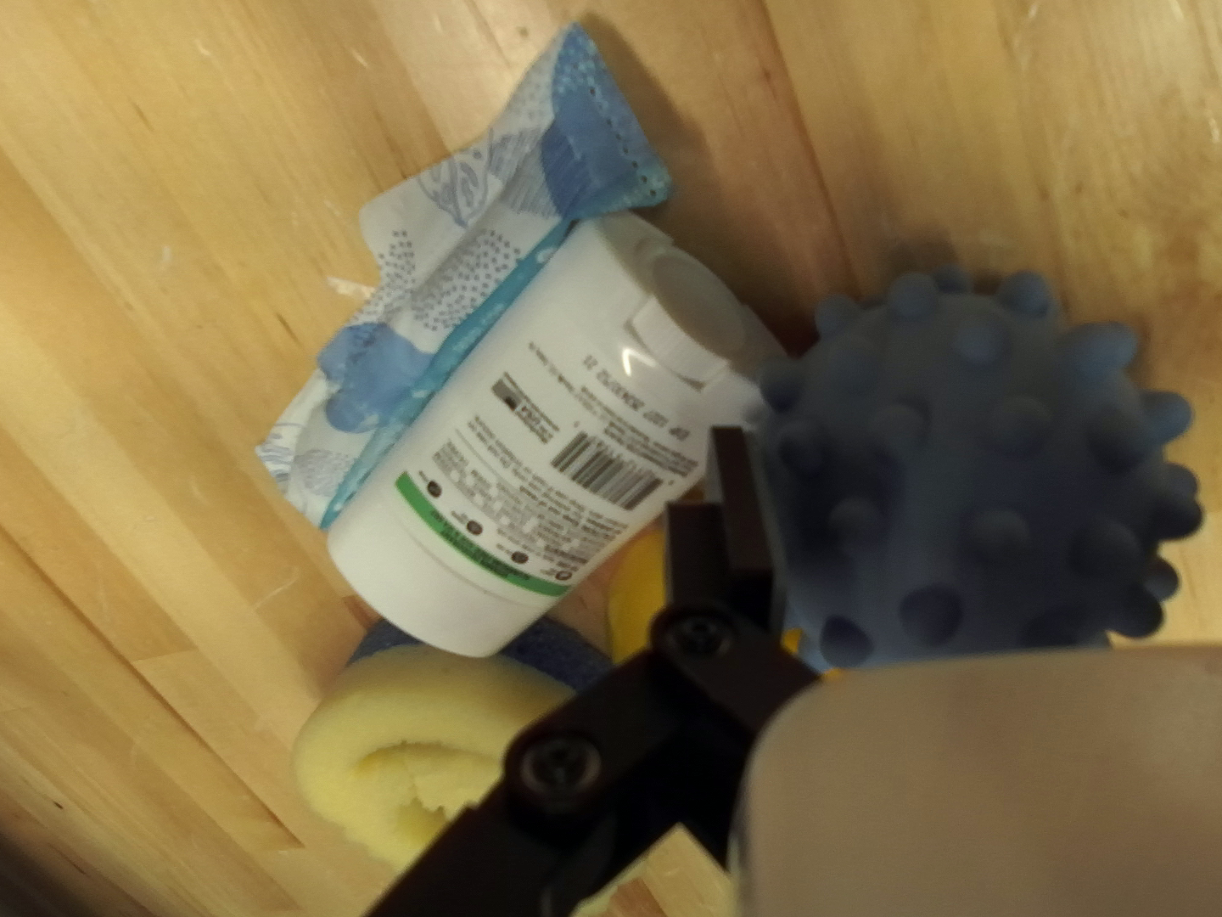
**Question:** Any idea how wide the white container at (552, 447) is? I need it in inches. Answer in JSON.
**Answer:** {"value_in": 2.1}

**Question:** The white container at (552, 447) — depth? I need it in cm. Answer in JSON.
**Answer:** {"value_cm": 18.5}

